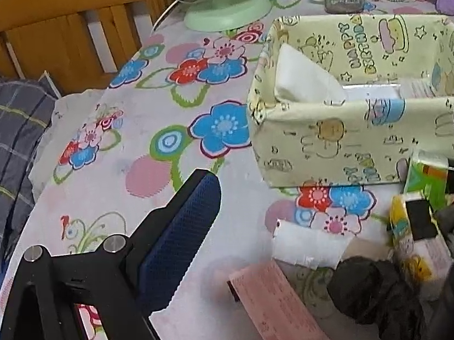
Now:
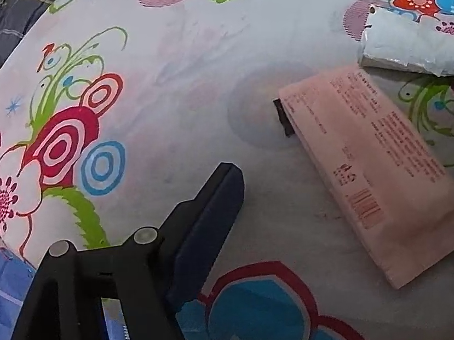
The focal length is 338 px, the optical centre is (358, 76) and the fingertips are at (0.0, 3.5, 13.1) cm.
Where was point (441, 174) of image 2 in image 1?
[314, 327]
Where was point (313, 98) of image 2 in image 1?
[247, 282]
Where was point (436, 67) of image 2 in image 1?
[314, 264]
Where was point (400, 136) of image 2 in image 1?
[293, 305]
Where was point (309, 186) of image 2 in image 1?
[248, 330]
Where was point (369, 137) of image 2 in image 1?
[276, 307]
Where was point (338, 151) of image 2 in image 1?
[260, 315]
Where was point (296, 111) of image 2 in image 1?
[238, 289]
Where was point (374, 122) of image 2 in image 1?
[280, 298]
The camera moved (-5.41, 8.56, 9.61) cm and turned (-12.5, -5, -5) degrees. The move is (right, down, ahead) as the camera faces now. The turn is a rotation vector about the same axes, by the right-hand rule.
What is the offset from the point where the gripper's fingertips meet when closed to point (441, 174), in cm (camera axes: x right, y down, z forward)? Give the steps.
Match in image 1: (314, 327)
Lens distortion: too large to triangulate
Depth ≈ 11.2 cm
Right of the camera ≈ 2.9 cm
Down from the camera ≈ 3.4 cm
Offset = (right, down, depth) - fingertips = (2.9, 3.4, 11.2) - (0.0, 3.5, 13.1) = (2.9, -0.1, -1.9) cm
Would closing now pinch that exact spot? maybe
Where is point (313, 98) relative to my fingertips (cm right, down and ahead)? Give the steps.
Match in image 1: (247, 282)
Lens distortion: too large to triangulate
Depth ≈ 13.6 cm
Right of the camera = (x - centre x) * depth / focal length = (313 - 358) * 13.6 / 338 = -1.8 cm
Down from the camera = (y - centre y) * depth / focal length = (98 - 76) * 13.6 / 338 = 0.9 cm
Offset = (right, down, depth) - fingertips = (-1.8, 0.9, 13.6) - (0.0, 3.5, 13.1) = (-1.8, -2.6, 0.5) cm
Would closing now pinch that exact spot? no
